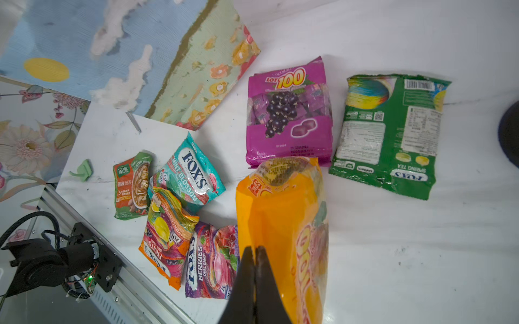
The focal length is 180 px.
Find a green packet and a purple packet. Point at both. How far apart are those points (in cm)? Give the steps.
Green packet: pixel (386, 151), depth ≈ 26.2 cm
Purple packet: pixel (294, 88), depth ≈ 29.3 cm
Difference across the image ≈ 15.8 cm
Depth difference = 29.3 − 26.2 = 3.1 cm
Distance = √(difference across the image² + depth difference²) = √(15.8² + 3.1²) = 16.1 cm
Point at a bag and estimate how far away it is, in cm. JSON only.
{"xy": [130, 171], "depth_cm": 45.0}
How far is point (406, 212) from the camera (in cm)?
26.3
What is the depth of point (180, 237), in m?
0.325
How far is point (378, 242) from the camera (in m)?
0.268
